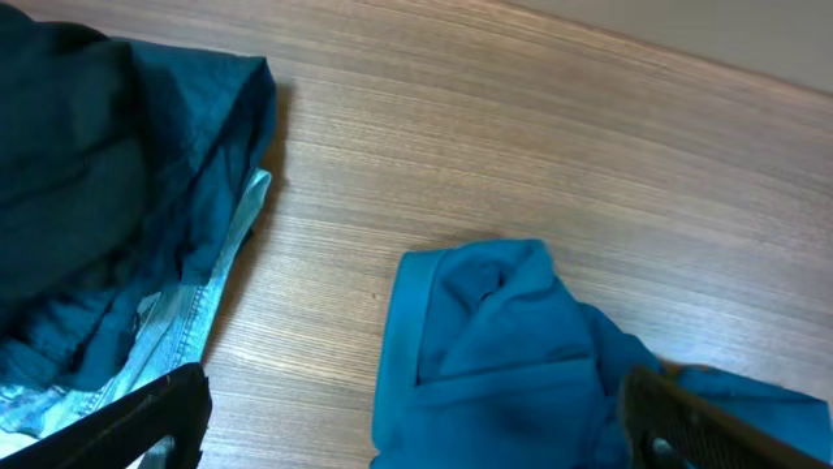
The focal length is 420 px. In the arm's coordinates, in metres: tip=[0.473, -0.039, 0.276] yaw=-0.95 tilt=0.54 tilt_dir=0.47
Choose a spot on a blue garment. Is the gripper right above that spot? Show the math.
Blue garment: pixel (177, 312)
Spot straight below the gripper: (386, 298)
Offset right in the image ~ -0.168 m
Offset up in the image ~ -0.010 m
Image right, in the arm's axes = (cos(yaw), sin(yaw)) = (cos(-0.95), sin(-0.95)) = (0.582, -0.813)
Image up, in the arm's axes = (-sin(yaw), cos(yaw)) = (0.813, 0.582)
Move = offset right * image right + offset up * image up = -0.168 * (0.582, -0.813) + (-0.010) * (0.813, 0.582) = (-0.106, 0.131) m
New position = tip + move = (0.473, -0.039) + (-0.106, 0.131) = (0.367, 0.092) m
Distance to move = sqrt((-0.106)**2 + 0.131**2) = 0.169 m
Lined up (within 0.02 m)? 0.169 >= 0.02, so no
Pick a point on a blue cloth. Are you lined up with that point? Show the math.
Blue cloth: pixel (508, 357)
Spot straight below the gripper: (386, 298)
Offset right in the image ~ 0.105 m
Offset up in the image ~ -0.049 m
Image right, in the arm's axes = (cos(yaw), sin(yaw)) = (cos(-0.95), sin(-0.95)) = (0.582, -0.813)
Image up, in the arm's axes = (-sin(yaw), cos(yaw)) = (0.813, 0.582)
Move = offset right * image right + offset up * image up = 0.105 * (0.582, -0.813) + (-0.049) * (0.813, 0.582) = (0.021, -0.114) m
New position = tip + move = (0.473, -0.039) + (0.021, -0.114) = (0.494, -0.153) m
Distance to move = sqrt(0.021**2 + (-0.114)**2) = 0.116 m
Lined up (within 0.02 m)? 0.116 >= 0.02, so no
